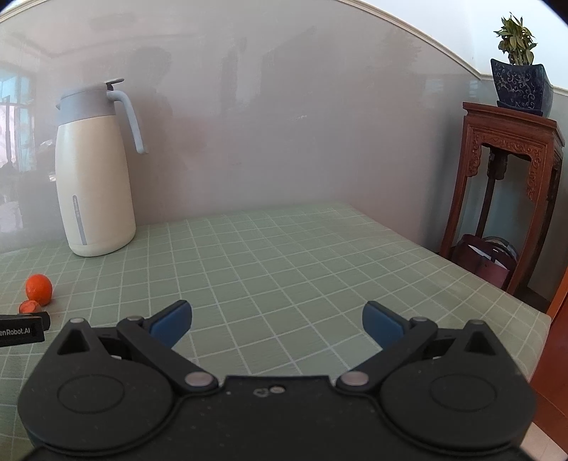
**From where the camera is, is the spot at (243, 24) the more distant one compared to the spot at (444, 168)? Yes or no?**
no

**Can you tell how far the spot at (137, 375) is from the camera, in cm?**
5.2 cm

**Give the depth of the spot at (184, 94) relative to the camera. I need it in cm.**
40.8 cm

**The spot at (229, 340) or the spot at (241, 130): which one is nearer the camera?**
the spot at (229, 340)

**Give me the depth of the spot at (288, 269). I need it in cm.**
33.1 cm

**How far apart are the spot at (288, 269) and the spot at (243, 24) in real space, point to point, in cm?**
47.6 cm

